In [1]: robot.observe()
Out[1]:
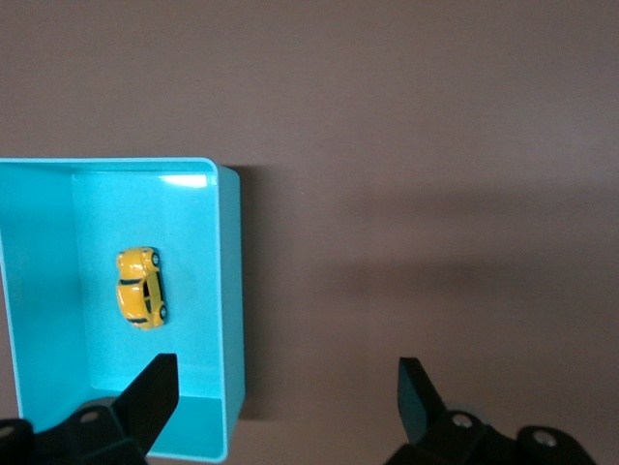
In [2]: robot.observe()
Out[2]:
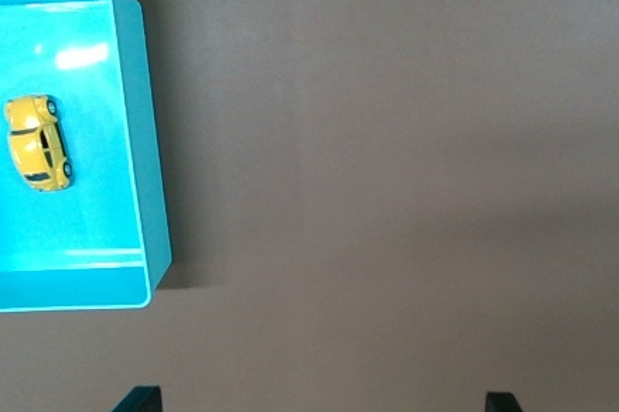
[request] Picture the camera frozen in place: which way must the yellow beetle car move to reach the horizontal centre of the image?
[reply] Right.
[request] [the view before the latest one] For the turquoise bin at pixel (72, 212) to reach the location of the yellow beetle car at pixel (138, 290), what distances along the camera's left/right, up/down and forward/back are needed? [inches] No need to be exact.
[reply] 4 inches to the right, then 4 inches down, then 1 inch back.
